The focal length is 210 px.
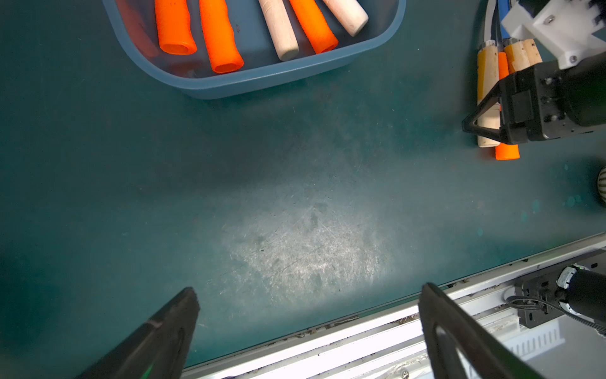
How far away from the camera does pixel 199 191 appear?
0.755ft

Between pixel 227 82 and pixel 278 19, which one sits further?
pixel 278 19

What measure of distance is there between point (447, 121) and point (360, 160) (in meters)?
0.145

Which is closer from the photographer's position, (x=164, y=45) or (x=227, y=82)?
(x=227, y=82)

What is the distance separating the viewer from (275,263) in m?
0.248

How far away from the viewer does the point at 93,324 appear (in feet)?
0.690

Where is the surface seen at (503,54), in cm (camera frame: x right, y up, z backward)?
(28.9, 17.4, -30.2)

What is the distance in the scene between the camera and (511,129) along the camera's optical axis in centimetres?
23.6

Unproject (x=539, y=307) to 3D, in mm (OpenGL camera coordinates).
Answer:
(359, -172, -318)

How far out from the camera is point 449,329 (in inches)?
2.99

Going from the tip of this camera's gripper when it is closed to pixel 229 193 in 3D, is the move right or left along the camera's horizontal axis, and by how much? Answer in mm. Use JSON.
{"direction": "left", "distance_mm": 80}

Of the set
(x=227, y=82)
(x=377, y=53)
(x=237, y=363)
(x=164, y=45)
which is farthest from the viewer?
(x=377, y=53)

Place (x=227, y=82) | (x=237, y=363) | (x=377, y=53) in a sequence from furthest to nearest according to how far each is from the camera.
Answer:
(x=377, y=53), (x=237, y=363), (x=227, y=82)

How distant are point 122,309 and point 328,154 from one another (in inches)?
10.56

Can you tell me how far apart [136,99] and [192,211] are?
12.0 centimetres

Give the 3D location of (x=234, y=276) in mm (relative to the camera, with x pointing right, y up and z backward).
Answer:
(-75, -96, -239)

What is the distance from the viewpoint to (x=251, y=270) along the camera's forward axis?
24.3cm

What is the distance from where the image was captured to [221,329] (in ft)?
0.776

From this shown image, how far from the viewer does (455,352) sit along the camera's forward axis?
0.255 feet

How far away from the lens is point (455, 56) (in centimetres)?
30.2

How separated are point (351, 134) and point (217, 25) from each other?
0.179 m

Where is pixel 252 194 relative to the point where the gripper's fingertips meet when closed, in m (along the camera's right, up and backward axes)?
(-0.056, 0.041, -0.147)

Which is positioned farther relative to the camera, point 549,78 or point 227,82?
point 549,78

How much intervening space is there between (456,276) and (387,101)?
0.252m

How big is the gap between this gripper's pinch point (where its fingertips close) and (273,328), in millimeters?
190

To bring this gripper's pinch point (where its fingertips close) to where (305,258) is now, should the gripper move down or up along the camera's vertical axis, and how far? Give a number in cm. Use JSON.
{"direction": "down", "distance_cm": 3.2}
